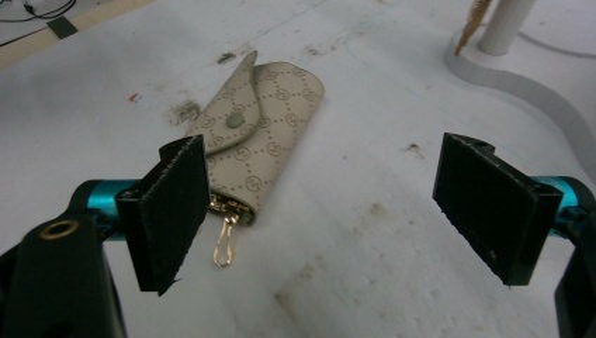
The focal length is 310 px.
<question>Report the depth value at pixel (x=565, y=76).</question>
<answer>19.9 cm</answer>
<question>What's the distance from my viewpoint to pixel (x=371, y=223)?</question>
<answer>16.5 cm</answer>
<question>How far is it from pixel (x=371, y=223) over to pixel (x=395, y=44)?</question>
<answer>16.3 cm</answer>
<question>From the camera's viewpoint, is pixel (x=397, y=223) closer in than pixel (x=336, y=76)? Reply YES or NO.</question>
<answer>YES</answer>
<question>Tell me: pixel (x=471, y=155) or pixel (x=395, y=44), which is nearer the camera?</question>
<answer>Pixel (x=471, y=155)</answer>
